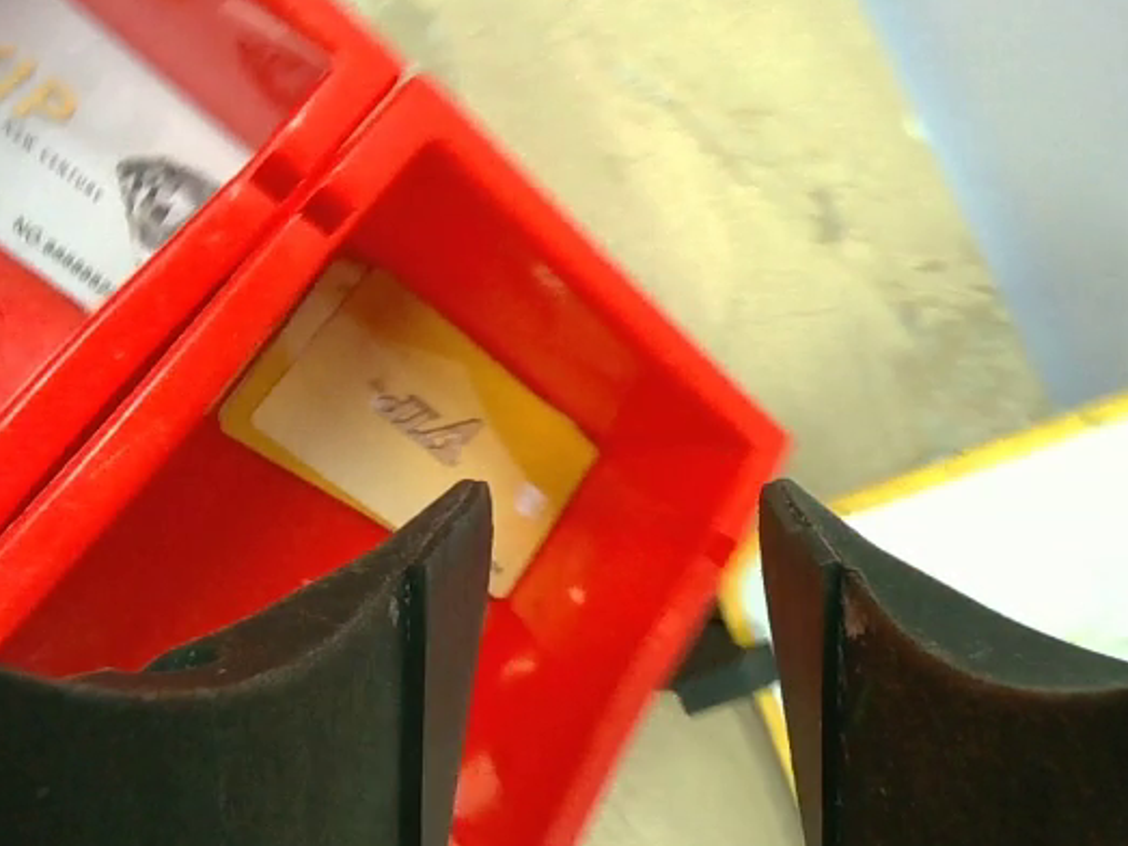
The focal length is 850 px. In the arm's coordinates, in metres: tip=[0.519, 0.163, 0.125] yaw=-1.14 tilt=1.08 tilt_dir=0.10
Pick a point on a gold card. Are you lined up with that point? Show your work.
Gold card: pixel (374, 400)
Spot straight below the gripper: (435, 492)
Offset right in the image ≈ -0.018 m
Offset up in the image ≈ 0.025 m
Image right, in the arm's axes = (cos(yaw), sin(yaw)) = (cos(-1.14), sin(-1.14)) = (0.418, -0.909)
Image up, in the arm's axes = (-sin(yaw), cos(yaw)) = (0.909, 0.418)
Move = offset right × image right + offset up × image up = -0.018 × (0.418, -0.909) + 0.025 × (0.909, 0.418) = (0.015, 0.027) m
Goal = tip + move = (0.519, 0.163) + (0.015, 0.027) = (0.534, 0.190) m
Distance to move = √(0.015² + 0.027²) = 0.031 m
Lined up (within 0.02 m)? 0.031 ≥ 0.02, so no
